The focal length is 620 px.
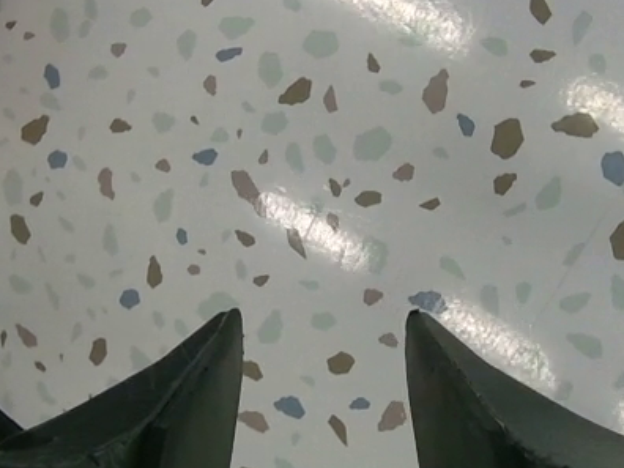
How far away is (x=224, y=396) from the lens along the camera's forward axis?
4.89 inches

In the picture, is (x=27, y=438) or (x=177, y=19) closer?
(x=27, y=438)

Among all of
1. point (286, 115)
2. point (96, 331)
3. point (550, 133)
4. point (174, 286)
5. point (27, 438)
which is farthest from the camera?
point (96, 331)

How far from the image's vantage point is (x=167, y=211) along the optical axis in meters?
0.368

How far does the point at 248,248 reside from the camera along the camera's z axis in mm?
350

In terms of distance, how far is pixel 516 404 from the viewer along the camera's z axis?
0.290 ft

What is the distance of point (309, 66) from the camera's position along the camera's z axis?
0.325 meters

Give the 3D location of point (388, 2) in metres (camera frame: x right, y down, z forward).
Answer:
(0.037, -0.113, 0.306)

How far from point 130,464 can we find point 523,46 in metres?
0.270

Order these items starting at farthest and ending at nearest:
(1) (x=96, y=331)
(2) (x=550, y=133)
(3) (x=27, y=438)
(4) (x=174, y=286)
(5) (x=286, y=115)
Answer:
(1) (x=96, y=331)
(4) (x=174, y=286)
(5) (x=286, y=115)
(2) (x=550, y=133)
(3) (x=27, y=438)

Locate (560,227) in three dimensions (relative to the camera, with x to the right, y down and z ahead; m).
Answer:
(0.116, -0.003, 0.286)

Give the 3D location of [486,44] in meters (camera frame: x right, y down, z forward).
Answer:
(0.081, -0.088, 0.290)

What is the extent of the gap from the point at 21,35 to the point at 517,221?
0.323m

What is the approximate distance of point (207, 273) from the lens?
1.188 ft

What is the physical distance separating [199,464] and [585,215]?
0.235 meters

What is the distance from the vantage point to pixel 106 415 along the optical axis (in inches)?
3.36

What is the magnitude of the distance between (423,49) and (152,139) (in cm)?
16.5

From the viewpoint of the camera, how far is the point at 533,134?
0.286m

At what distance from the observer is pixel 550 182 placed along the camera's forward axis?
0.285 metres

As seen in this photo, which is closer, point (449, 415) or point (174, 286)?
point (449, 415)

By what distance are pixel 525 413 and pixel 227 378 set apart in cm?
6.5

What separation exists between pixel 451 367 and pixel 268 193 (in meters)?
0.246

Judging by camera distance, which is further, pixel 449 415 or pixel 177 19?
pixel 177 19
